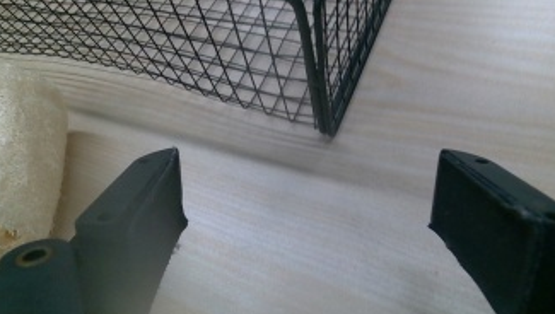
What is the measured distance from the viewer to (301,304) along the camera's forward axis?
0.139m

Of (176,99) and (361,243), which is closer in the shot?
(361,243)

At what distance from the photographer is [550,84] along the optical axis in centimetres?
16.4

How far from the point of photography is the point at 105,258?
0.067 m

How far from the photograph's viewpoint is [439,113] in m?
0.169

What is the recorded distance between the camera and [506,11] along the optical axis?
0.190 m

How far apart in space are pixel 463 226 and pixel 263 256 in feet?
0.275

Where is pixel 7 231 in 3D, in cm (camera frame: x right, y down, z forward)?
(-10.1, 2.8, 13.8)

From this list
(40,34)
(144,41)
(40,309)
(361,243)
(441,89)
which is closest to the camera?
(40,309)

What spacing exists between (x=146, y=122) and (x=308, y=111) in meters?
0.090

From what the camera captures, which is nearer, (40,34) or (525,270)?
(525,270)

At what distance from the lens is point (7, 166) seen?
0.144 meters

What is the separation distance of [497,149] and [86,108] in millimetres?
217

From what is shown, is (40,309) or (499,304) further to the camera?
(499,304)

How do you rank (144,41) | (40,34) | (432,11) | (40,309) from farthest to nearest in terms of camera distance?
(40,34)
(144,41)
(432,11)
(40,309)

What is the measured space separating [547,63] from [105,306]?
0.653 feet

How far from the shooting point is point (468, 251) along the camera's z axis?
88 millimetres

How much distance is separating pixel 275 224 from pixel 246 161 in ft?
0.116

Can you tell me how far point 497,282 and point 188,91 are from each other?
0.571ft

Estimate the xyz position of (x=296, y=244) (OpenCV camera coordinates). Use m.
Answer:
(0.008, 0.035, 0.151)

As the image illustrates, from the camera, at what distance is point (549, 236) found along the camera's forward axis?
0.066m

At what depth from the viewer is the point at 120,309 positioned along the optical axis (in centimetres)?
7.0

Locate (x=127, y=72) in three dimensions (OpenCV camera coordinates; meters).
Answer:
(-0.094, -0.053, 0.229)
